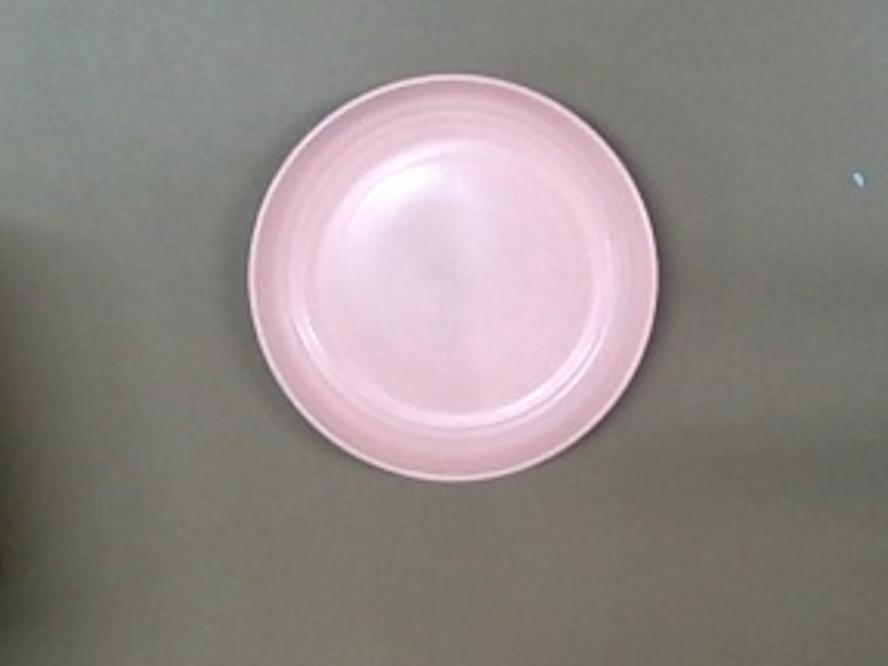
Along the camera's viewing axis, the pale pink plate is 599 mm out.
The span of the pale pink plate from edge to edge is 199 mm.
